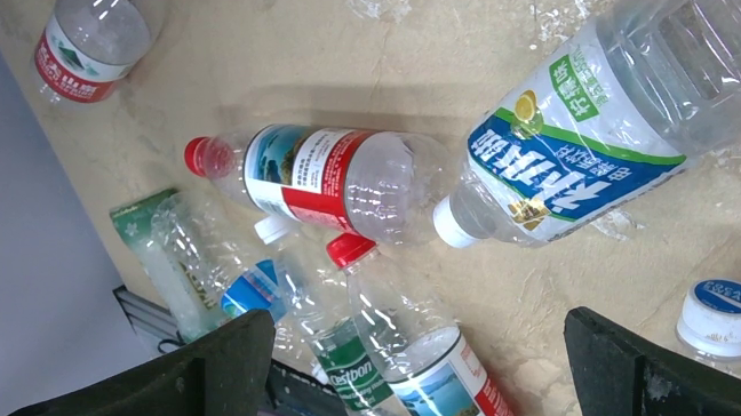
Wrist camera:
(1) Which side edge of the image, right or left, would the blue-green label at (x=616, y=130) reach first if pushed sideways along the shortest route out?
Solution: Right.
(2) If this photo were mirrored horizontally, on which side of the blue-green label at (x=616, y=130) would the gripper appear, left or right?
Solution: Right.
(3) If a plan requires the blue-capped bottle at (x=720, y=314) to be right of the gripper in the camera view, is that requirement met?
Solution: Yes.
